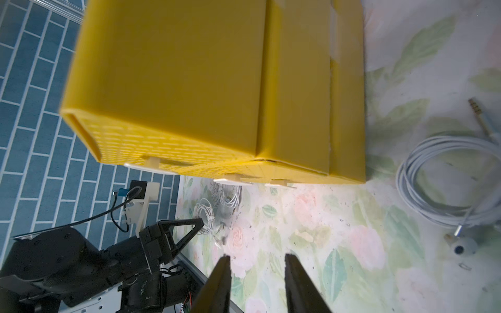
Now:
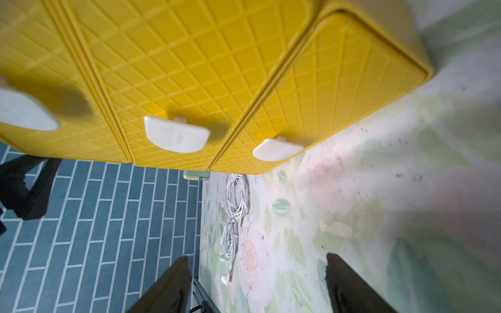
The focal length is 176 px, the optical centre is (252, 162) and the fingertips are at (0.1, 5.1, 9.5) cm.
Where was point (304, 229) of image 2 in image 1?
[284, 230]
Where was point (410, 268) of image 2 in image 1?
[335, 262]
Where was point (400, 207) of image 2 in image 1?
[338, 235]
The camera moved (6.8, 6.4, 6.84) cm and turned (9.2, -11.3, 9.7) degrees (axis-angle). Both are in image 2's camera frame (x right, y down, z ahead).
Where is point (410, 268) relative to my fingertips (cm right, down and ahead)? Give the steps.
Same point in image 1: (335, 262)
Lens distortion: small, but non-square pixels can throw off triangulation
Depth by eye: about 9.1 cm
Right of the camera: about 8.2 cm
Down from the camera: about 5.1 cm
From the fingertips = (right, down, depth) - fingertips = (8.2, 5.1, 9.1) - (0.1, 5.1, 9.5) = (8.1, 0.0, -0.4) cm
Between the fingers? no
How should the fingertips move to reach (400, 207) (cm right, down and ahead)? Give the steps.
Same point in image 1: (338, 235)
Lens distortion: small, but non-square pixels can throw off triangulation
Depth by eye: about 9.8 cm
Right of the camera: about 8.2 cm
Down from the camera: about 2.3 cm
From the fingertips = (right, down, depth) - fingertips = (8.2, 2.3, 9.8) - (0.1, 5.1, 9.5) = (8.1, -2.8, 0.3) cm
Between the fingers? no
